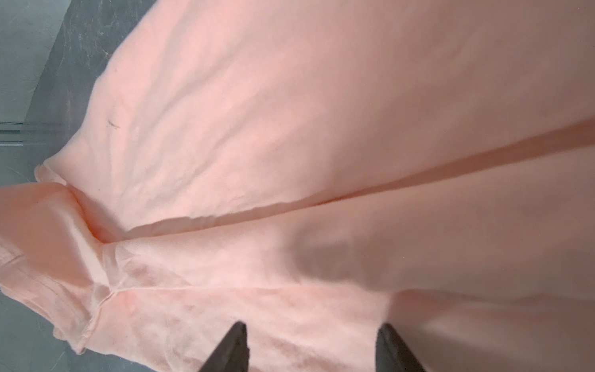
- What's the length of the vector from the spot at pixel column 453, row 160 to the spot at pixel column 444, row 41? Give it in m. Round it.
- 0.03m
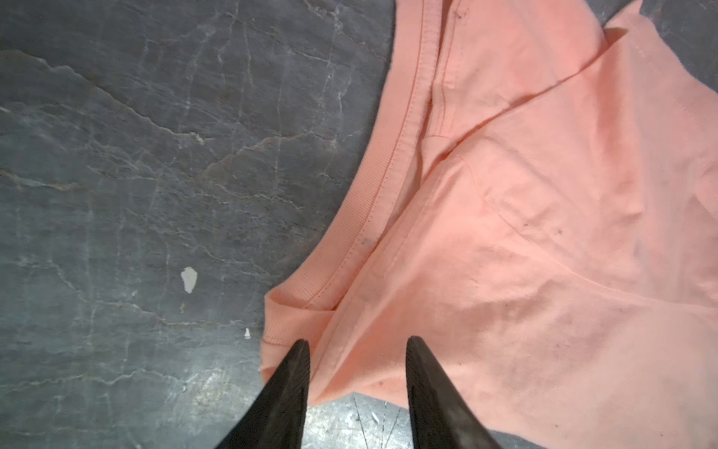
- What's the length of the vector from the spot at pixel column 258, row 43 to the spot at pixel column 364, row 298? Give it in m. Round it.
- 0.12m
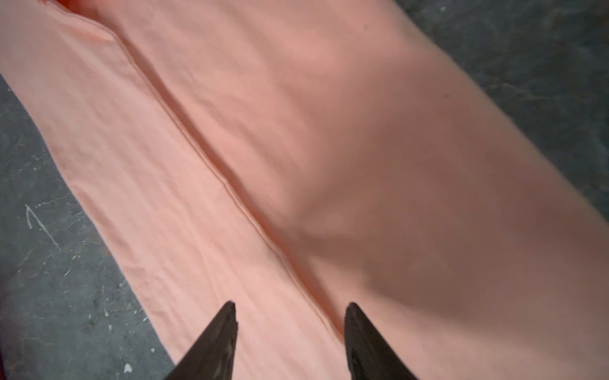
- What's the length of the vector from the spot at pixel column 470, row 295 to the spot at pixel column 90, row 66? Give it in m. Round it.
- 0.28m
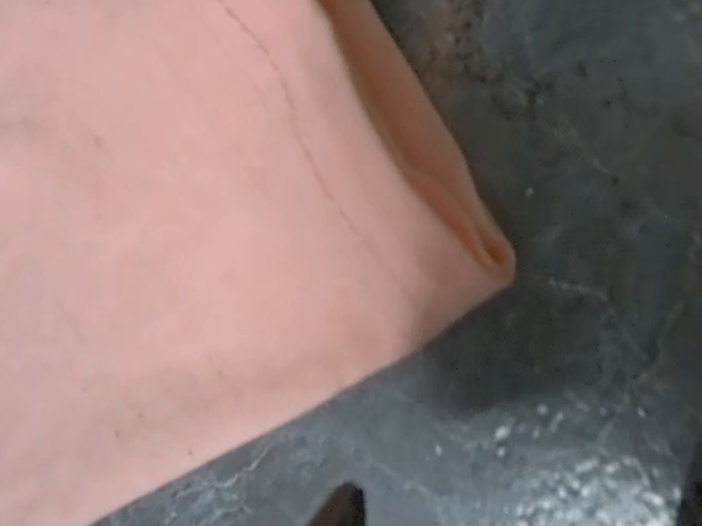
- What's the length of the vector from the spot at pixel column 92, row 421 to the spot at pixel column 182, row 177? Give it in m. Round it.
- 0.06m
